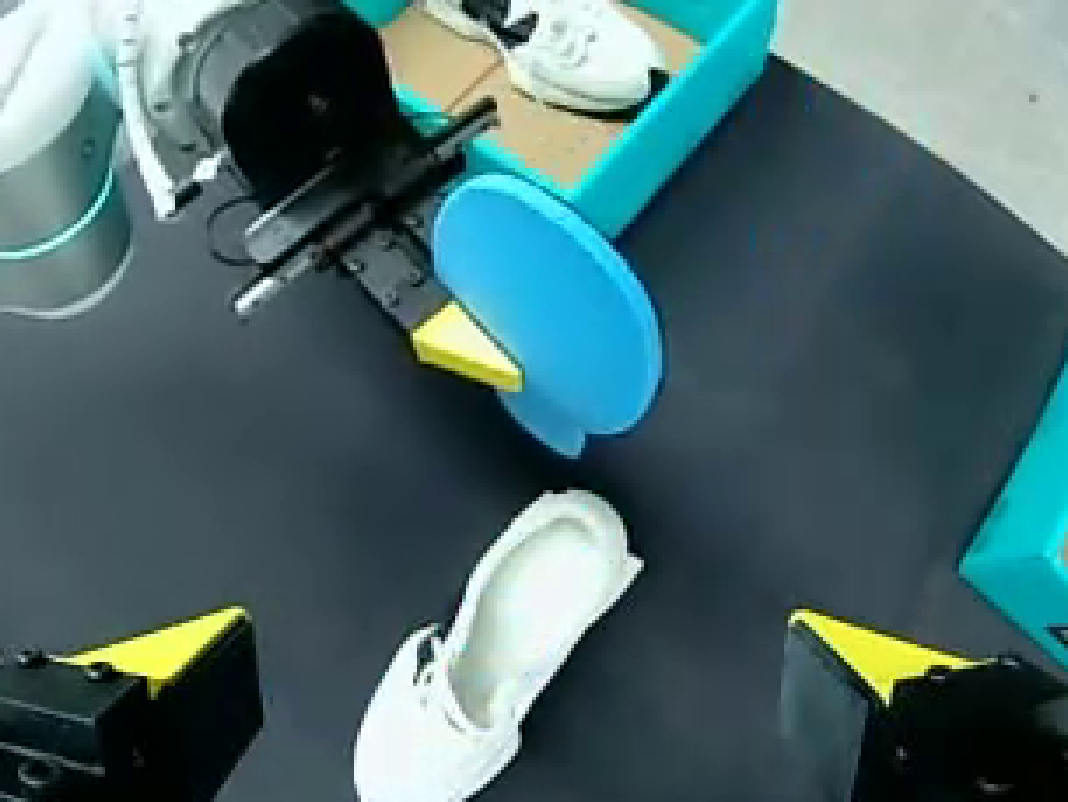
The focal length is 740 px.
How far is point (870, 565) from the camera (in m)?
0.514
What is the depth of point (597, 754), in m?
0.497
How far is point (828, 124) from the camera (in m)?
0.638
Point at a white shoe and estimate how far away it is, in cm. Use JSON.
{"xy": [565, 40], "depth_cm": 61.0}
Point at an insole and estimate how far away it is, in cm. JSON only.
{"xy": [544, 597], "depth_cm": 47.8}
